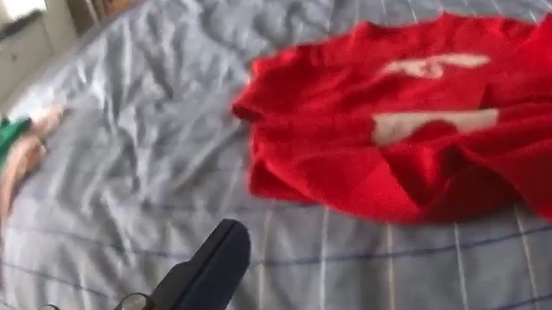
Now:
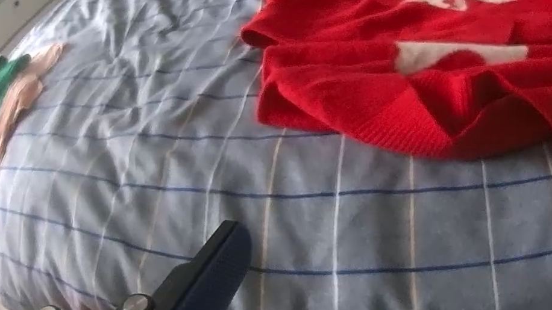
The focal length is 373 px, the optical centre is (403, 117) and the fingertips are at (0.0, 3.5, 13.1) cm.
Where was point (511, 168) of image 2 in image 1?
[483, 228]
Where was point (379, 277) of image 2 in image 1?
out of view
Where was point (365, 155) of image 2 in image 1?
[347, 223]
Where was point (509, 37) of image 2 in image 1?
[481, 102]
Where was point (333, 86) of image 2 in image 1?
[316, 163]
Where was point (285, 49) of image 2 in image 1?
[271, 126]
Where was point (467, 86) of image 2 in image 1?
[434, 160]
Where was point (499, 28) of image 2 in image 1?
[471, 93]
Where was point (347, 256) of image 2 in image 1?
out of view
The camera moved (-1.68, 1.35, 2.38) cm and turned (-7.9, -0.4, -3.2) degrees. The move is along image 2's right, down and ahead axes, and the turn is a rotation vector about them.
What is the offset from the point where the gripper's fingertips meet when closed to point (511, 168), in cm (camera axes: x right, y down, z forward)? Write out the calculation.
In image 1: (483, 228)
Lens distortion: small
With the camera's turn undone = (483, 228) rotated by (7.9, 0.4, 3.2) degrees = (478, 178)
Parallax in x = 478 - 511 = -33 px
Pixels from centre = 478 - 403 = 75 px
Depth = (focal length * move right - pixels from centre * move ahead) / parallax = (373 * (-1.68) - 75 * 2.38) / (-33) = (-626.64 - 178.5) / (-33) = -805.14 / (-33) = 24.4 cm
Right of the camera: about 7.3 cm
Down from the camera: about 3.4 cm
From the fingertips = (right, down, depth) - fingertips = (7.3, 3.4, 24.4) - (0.0, 3.5, 13.1) = (7.3, -0.1, 11.3) cm
If I closed now, would that point be between the fingertips? no
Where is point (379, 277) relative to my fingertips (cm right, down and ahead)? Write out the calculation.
In image 1: out of view, so can't triangulate
Estimated depth: about 20.8 cm
Right of the camera: about -1.4 cm
Down from the camera: about 9.6 cm
From the fingertips = (right, down, depth) - fingertips = (-1.4, 9.6, 20.8) - (0.0, 3.5, 13.1) = (-1.4, 6.1, 7.7) cm
If I closed now, would that point be between the fingertips? no
